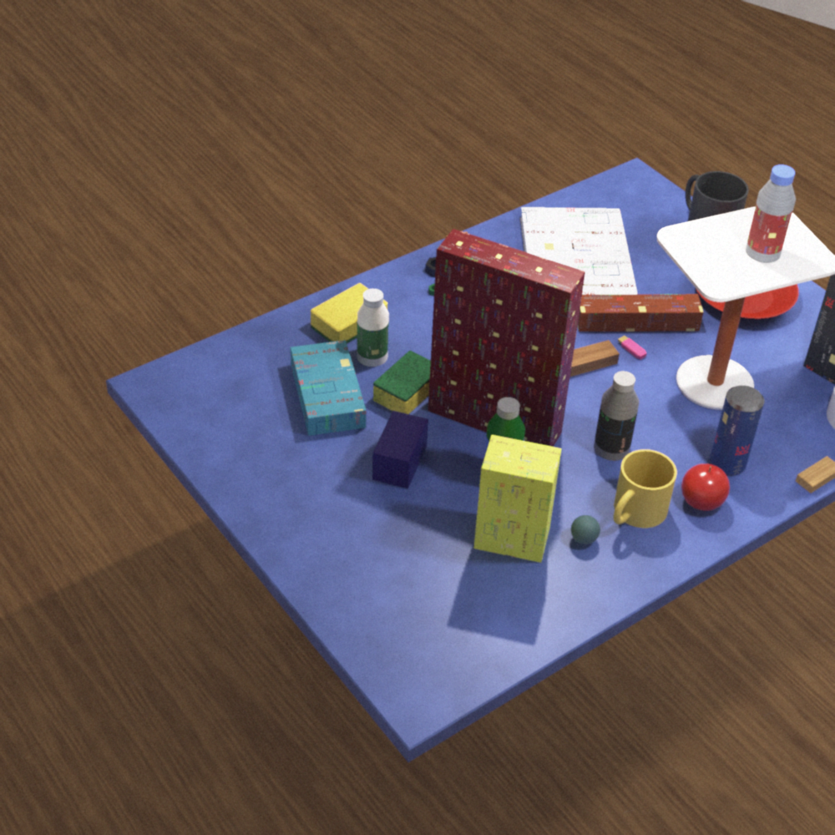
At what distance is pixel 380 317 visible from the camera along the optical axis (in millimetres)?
2117

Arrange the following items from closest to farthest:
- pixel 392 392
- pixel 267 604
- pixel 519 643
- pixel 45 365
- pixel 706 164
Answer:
pixel 519 643, pixel 392 392, pixel 267 604, pixel 45 365, pixel 706 164

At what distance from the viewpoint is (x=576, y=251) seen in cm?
236.1

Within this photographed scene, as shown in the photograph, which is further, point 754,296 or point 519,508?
point 754,296

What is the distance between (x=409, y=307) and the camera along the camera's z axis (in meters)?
2.281

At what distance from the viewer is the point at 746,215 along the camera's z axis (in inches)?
80.66

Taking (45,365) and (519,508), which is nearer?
(519,508)

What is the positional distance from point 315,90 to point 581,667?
2.002 m

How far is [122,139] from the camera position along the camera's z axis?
12.166ft

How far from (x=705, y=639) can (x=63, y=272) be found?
170.1 centimetres

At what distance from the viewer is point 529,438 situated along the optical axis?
80.61 inches

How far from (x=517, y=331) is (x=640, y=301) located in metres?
0.395

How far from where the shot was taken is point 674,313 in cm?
223.3

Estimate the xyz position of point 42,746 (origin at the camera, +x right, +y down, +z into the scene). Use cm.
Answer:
(-63.6, 55.7, 240.1)

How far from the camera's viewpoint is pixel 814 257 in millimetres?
1983

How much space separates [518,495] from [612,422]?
242mm

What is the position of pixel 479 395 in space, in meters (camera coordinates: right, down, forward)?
(0.089, -0.032, 2.038)
